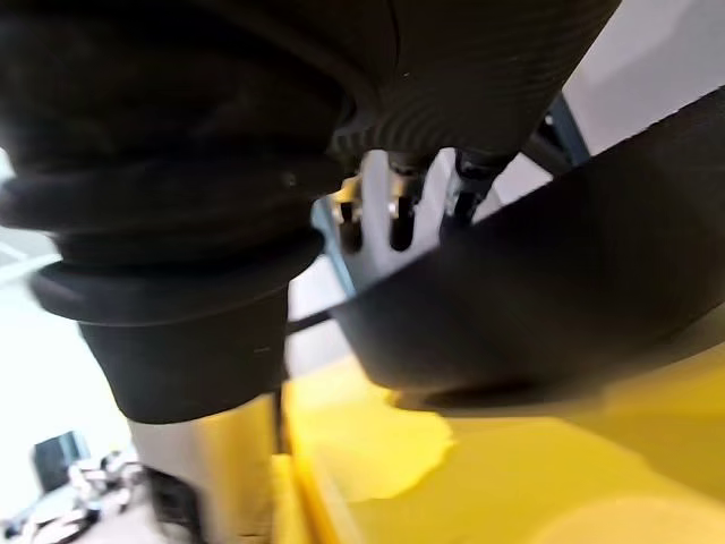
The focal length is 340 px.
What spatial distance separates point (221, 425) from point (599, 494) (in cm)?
9.0

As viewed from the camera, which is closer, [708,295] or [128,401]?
[128,401]

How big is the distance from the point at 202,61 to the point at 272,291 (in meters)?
0.035

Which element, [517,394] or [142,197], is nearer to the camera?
[142,197]

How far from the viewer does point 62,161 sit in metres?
0.047

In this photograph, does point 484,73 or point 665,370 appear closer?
point 484,73

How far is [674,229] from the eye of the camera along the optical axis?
9.6cm

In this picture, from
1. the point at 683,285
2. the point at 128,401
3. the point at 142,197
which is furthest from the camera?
the point at 683,285

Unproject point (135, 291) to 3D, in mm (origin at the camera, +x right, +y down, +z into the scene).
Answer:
(-33, 1, 52)

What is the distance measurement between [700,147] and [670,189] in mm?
12

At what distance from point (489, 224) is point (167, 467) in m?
0.109

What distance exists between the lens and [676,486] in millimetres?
66

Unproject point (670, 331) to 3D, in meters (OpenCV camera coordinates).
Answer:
(0.106, 0.015, 0.113)

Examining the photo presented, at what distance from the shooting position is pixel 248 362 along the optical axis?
69mm

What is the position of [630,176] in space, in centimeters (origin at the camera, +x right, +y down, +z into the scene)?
(7.6, -3.0, 9.4)

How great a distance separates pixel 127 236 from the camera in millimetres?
51

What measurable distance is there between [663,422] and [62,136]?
142 mm

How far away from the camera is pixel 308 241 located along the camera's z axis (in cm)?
6.7

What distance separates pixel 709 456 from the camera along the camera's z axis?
0.245 ft

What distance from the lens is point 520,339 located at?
0.120 metres

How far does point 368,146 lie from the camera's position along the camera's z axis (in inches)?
3.41

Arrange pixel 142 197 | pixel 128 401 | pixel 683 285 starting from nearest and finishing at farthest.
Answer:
pixel 142 197 < pixel 128 401 < pixel 683 285

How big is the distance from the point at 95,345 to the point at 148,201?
0.032m
